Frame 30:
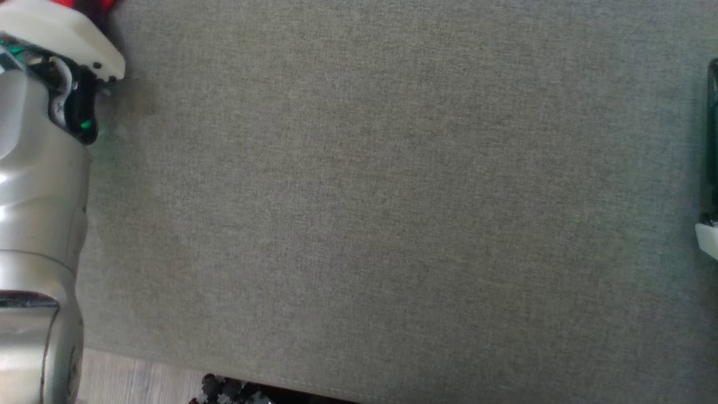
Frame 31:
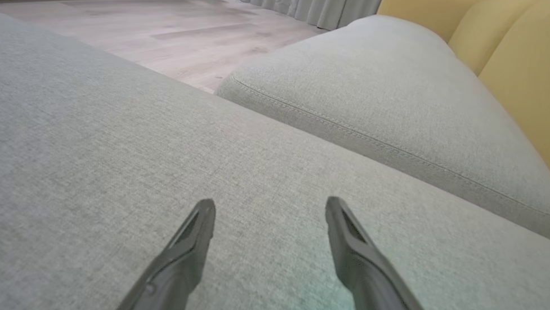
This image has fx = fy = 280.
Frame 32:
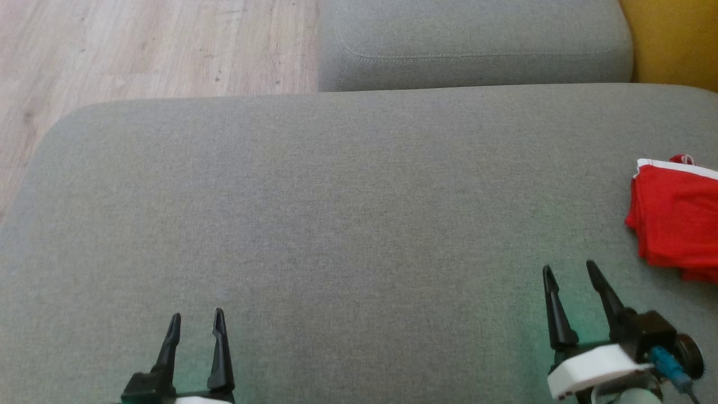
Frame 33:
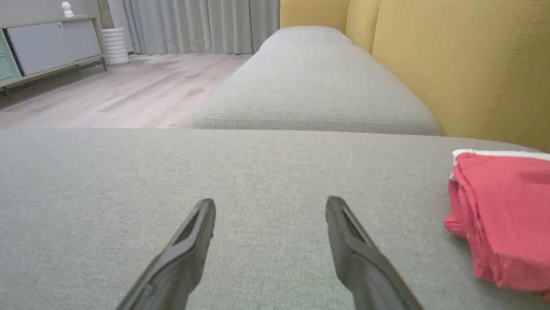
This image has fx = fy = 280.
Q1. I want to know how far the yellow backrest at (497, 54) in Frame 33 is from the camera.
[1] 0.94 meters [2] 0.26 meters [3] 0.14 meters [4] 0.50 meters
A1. 4

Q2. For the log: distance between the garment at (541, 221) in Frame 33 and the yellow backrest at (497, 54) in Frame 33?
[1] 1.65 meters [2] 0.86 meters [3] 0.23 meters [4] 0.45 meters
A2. 4

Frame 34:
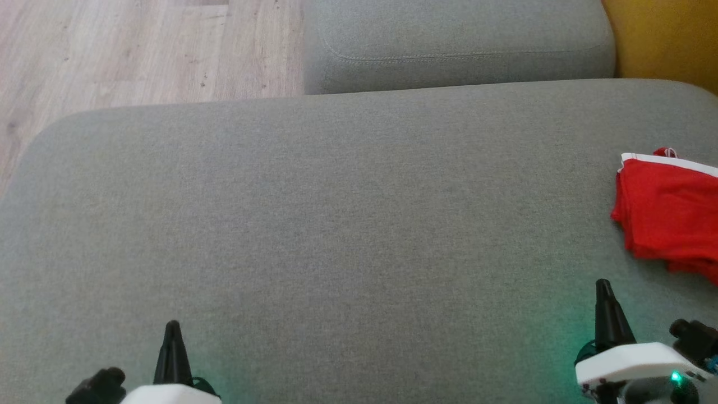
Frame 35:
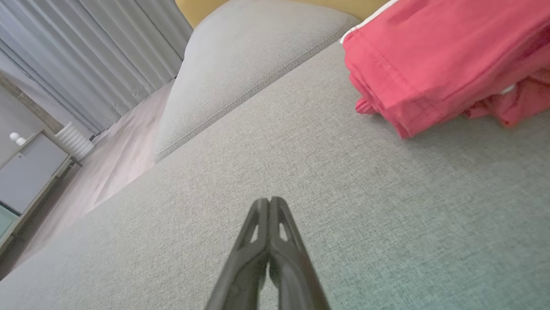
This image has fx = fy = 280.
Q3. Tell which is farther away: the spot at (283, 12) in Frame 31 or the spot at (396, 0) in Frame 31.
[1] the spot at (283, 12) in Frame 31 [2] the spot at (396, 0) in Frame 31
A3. 1

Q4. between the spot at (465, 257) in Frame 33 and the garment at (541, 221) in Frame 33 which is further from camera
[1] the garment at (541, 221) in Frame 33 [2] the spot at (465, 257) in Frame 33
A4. 2

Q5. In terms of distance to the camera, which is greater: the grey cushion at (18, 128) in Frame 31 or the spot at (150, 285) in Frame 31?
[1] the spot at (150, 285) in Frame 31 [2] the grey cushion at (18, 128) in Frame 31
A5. 2

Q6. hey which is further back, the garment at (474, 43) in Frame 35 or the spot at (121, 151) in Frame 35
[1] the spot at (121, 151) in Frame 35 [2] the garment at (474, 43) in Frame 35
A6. 1

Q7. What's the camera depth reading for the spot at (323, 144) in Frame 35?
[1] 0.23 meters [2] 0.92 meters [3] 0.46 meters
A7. 1

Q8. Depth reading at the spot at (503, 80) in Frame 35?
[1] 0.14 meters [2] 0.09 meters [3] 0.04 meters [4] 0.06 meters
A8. 1

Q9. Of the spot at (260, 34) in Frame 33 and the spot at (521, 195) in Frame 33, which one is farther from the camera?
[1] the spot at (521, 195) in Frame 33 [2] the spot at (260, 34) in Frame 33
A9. 2

